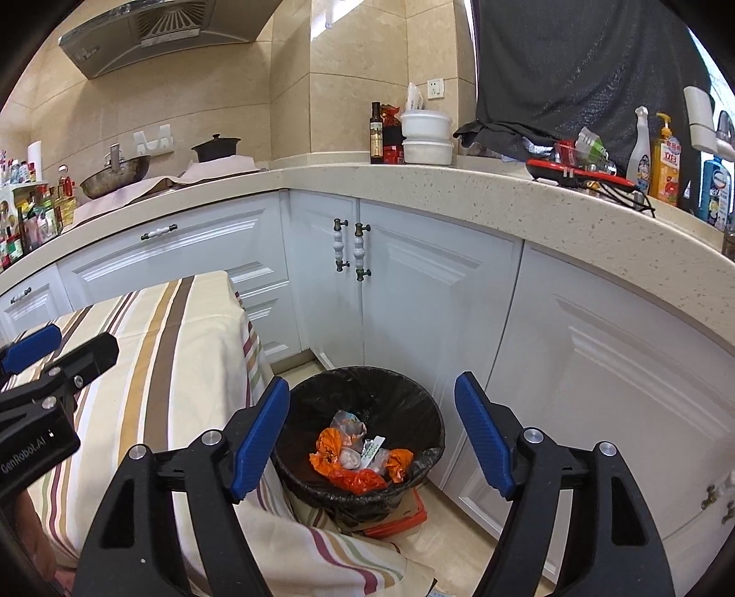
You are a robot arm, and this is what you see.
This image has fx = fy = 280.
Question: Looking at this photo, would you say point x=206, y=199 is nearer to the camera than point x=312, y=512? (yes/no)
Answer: no

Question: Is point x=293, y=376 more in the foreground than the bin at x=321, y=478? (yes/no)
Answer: no

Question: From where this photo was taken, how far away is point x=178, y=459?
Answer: ~6.4 cm

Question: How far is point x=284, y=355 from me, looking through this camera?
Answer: ~106.3 cm

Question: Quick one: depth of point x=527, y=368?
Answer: ~32.0 cm

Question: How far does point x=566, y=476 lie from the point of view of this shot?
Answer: ~5.7 cm

